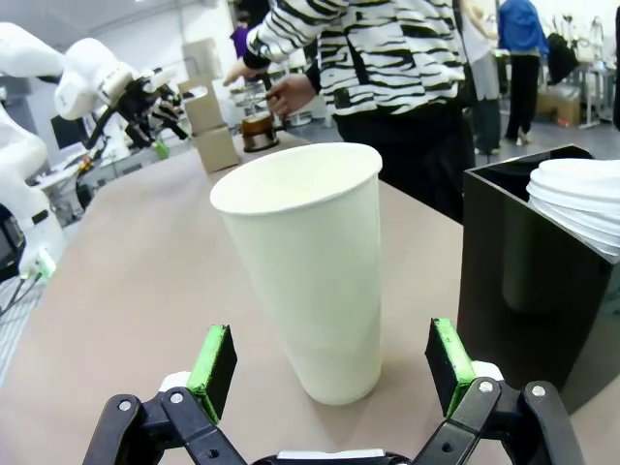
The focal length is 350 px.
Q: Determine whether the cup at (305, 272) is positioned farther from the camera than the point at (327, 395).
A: no
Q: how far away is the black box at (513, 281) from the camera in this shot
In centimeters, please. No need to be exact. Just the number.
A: 16
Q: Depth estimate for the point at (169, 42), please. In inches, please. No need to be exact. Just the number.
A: 206
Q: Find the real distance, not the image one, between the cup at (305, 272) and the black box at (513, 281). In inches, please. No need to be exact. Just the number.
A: 4
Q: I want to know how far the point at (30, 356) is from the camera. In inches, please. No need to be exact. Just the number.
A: 13
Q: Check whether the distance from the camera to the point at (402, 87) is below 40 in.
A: yes
